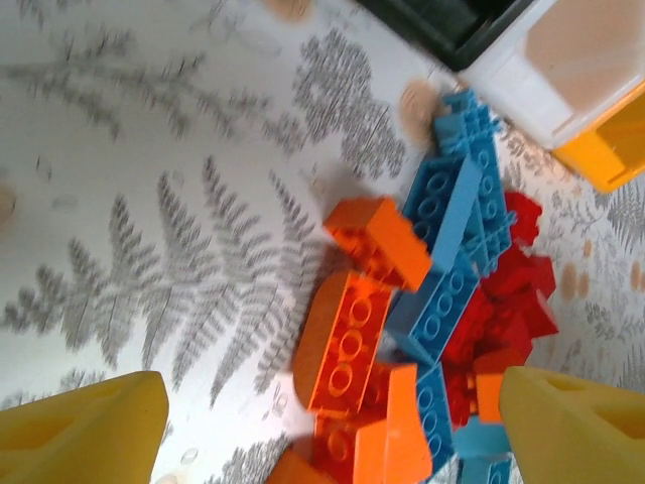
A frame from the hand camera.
[request] how far ahead of the gripper tips is the blue brick located at <441, 197> along its axis
[reply] 14.2 centimetres
[request] sideways + vertical offset from gripper axis to the orange brick located at <368, 227>
[reply] 1.6 centimetres right and 0.3 centimetres up
[request] Relative to the gripper, how far over to the left or right is the blue brick located at <441, 197>?
[reply] 6.3 centimetres right
